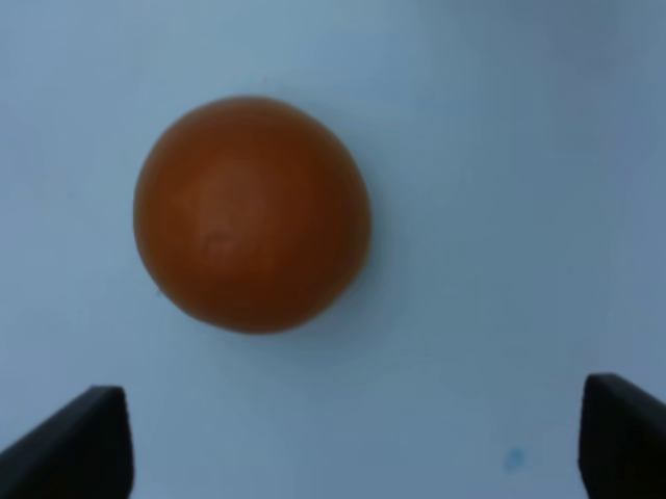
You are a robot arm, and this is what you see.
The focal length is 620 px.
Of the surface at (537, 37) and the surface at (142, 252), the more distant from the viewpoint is the surface at (537, 37).
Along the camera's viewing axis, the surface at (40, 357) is 21.8 centimetres out.
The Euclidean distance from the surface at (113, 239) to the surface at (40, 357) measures 4.9 centimetres.
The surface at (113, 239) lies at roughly 21.1 centimetres from the camera.
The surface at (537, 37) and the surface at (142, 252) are 13.9 centimetres apart.
